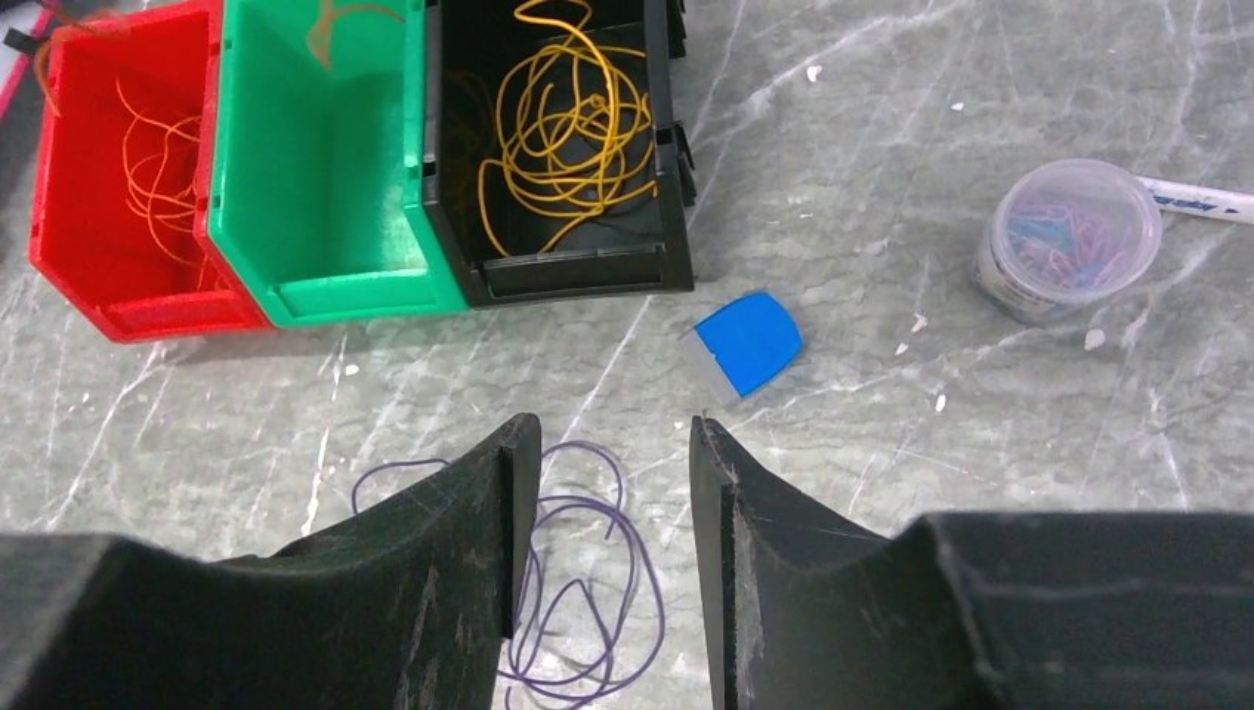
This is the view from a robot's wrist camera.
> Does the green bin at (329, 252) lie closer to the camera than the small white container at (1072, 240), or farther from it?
farther
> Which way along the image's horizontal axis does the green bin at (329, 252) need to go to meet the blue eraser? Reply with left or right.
right
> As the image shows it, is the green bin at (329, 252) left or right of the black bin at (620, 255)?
left
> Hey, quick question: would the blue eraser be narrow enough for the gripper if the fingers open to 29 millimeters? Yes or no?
no
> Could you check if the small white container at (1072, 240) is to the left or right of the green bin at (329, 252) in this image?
right
